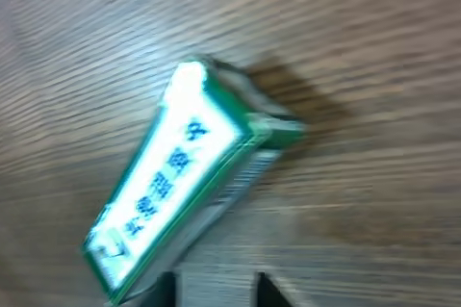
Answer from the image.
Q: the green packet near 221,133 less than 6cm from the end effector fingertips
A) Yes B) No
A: A
